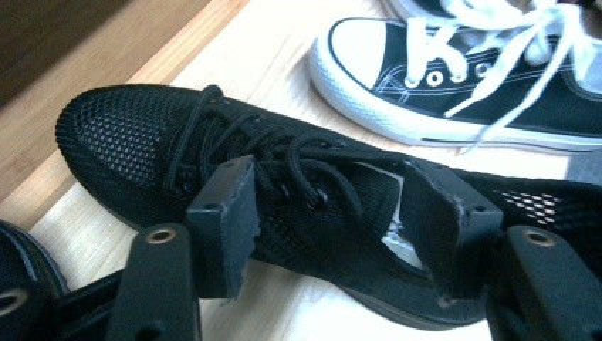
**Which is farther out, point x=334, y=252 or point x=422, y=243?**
Point x=334, y=252

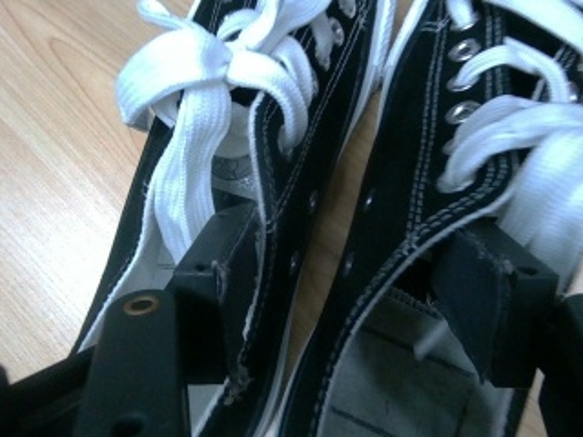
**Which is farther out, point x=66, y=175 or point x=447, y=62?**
Point x=66, y=175

